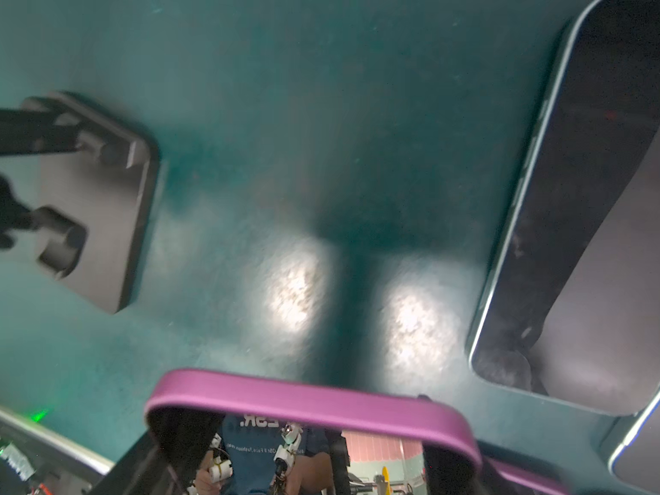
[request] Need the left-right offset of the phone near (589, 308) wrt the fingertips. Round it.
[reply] 5 in right
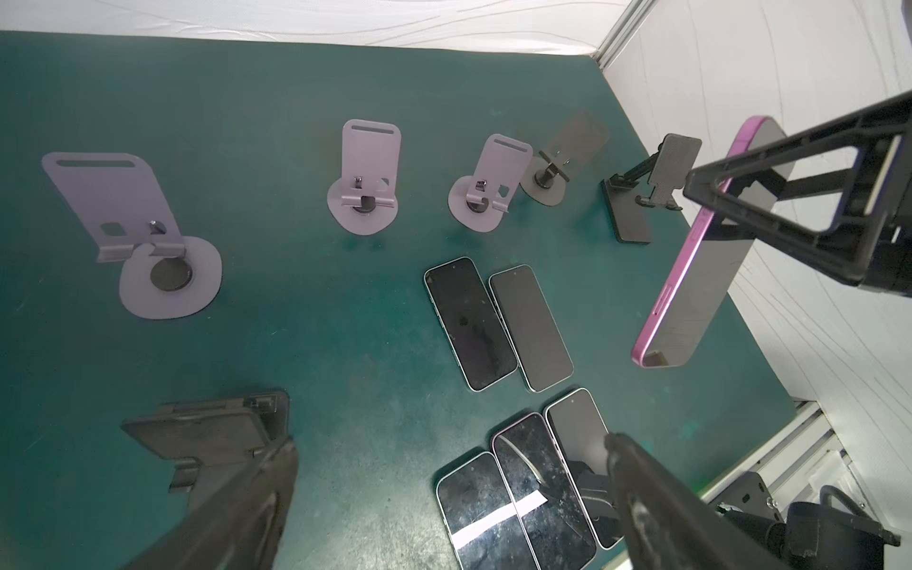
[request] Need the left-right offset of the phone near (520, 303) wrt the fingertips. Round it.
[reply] 4 in right
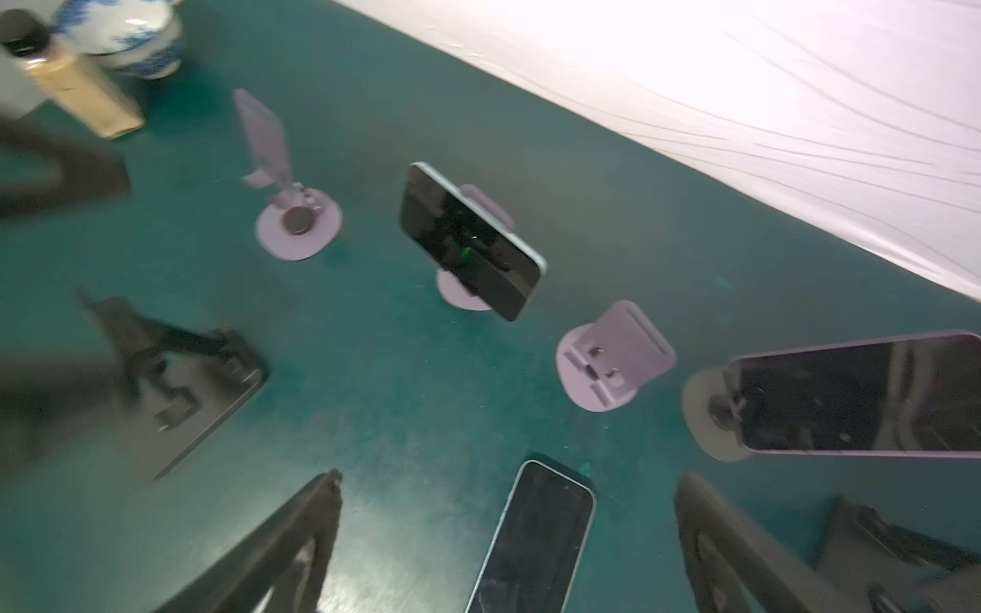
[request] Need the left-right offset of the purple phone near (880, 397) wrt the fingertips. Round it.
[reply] 10 in right
